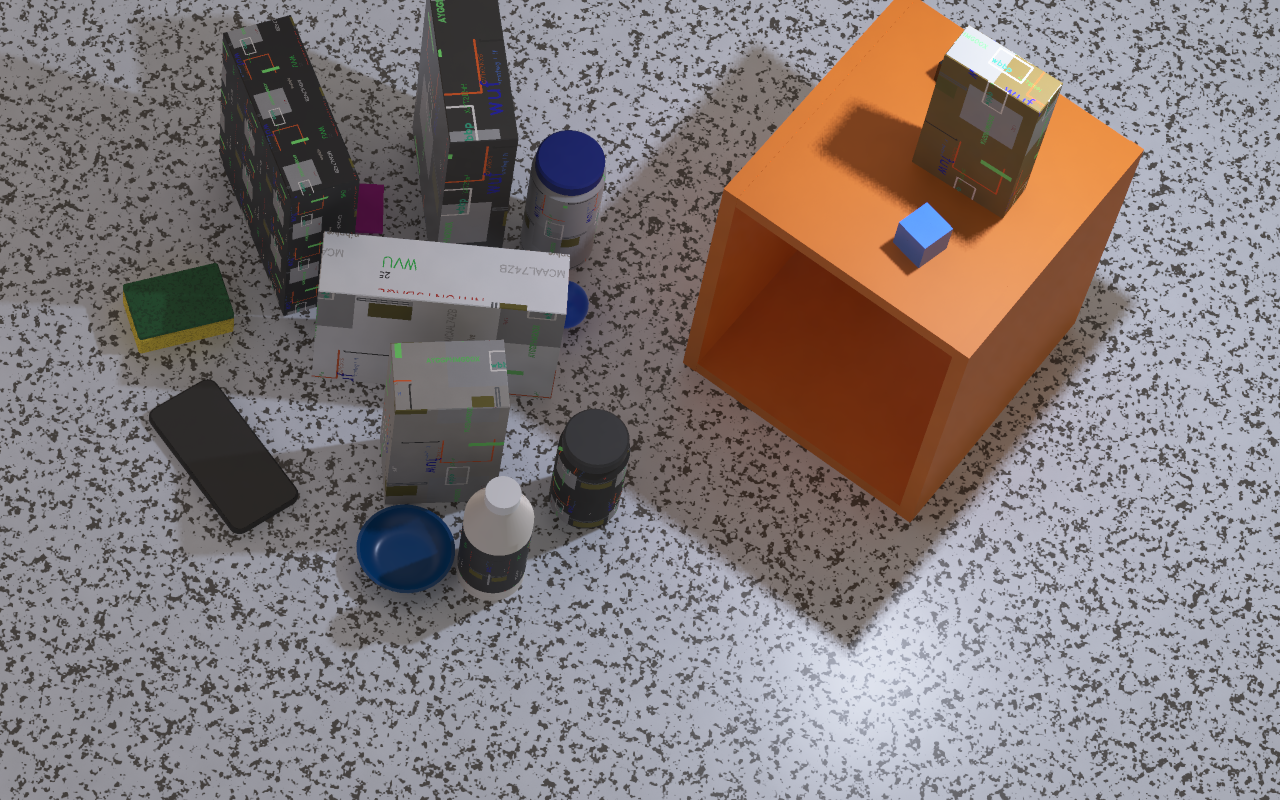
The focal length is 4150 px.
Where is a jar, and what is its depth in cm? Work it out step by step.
Position in the image: (564, 196)
Edges: (527, 192), (600, 205)
Size in the image = √((600 − 527)² + (205 − 192)²) = 74 px
Real size ≈ 6.4 cm
Distance = focal length × real size / size in the image = 4150 × 6.4 / 74 = 358.9 cm
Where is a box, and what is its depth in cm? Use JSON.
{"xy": [464, 123], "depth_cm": 349.9}
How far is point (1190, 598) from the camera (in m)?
3.62
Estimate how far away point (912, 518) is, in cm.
362.1
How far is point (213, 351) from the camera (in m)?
3.63
